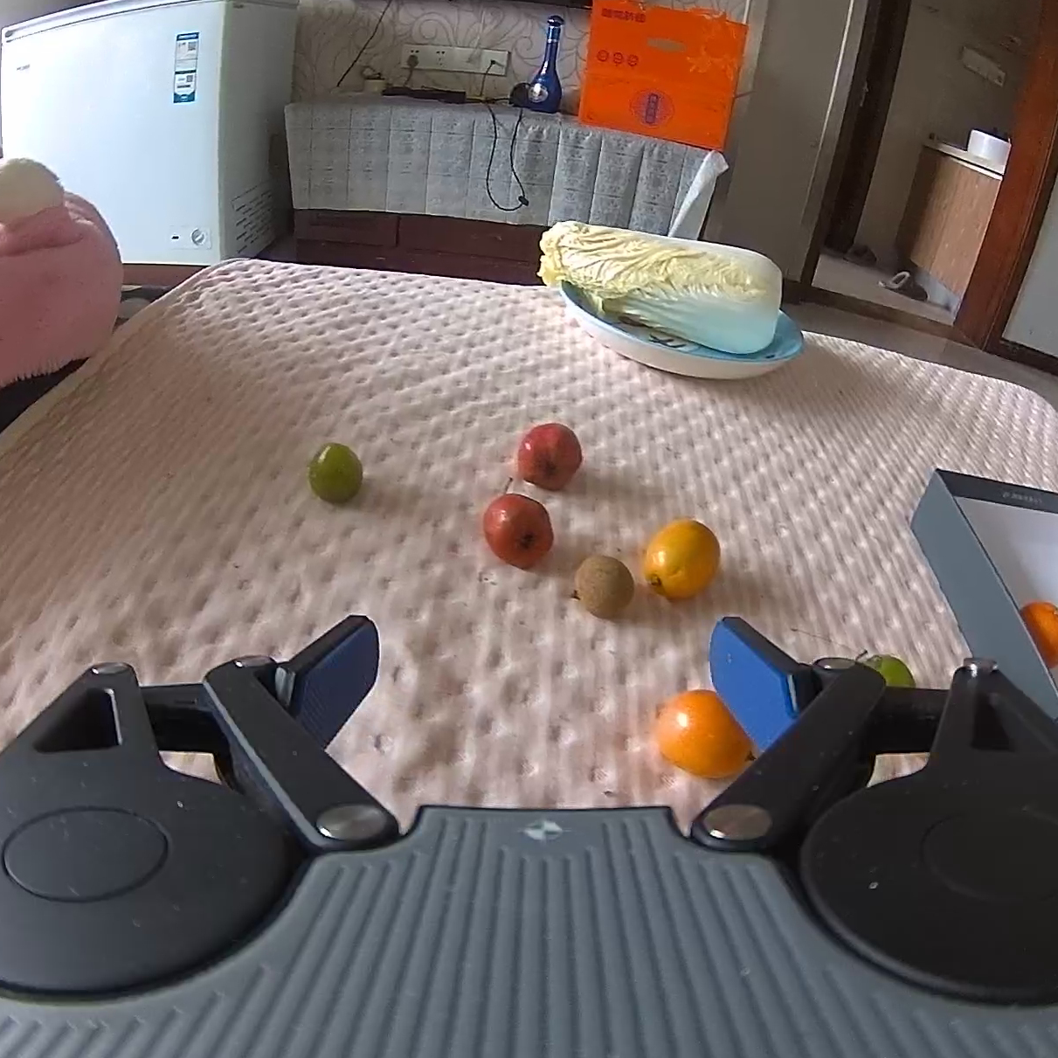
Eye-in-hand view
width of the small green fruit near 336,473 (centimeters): 2.6
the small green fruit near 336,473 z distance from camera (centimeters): 29.7
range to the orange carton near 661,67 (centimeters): 144.4
